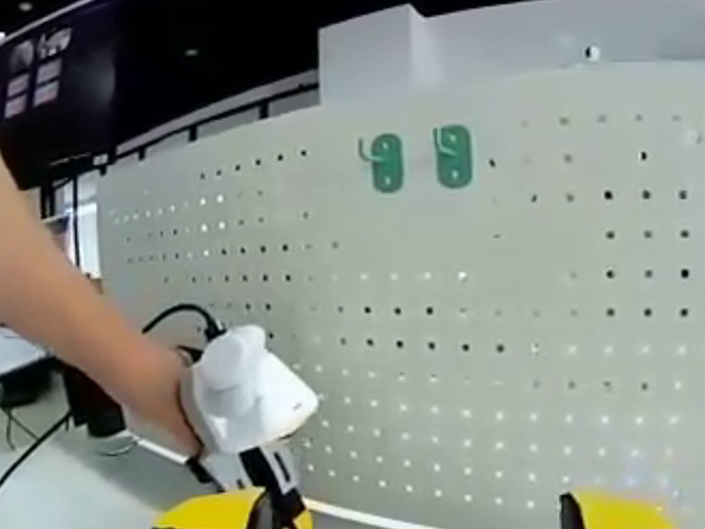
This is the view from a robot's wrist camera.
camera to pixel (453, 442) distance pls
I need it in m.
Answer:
~0.327 m
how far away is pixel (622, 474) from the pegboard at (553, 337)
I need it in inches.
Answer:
~4.7 in
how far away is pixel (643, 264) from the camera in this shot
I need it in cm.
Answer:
~24.9 cm
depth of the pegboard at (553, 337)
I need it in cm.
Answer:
~28.3 cm
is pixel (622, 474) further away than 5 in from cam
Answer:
Yes
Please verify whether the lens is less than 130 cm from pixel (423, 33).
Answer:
No
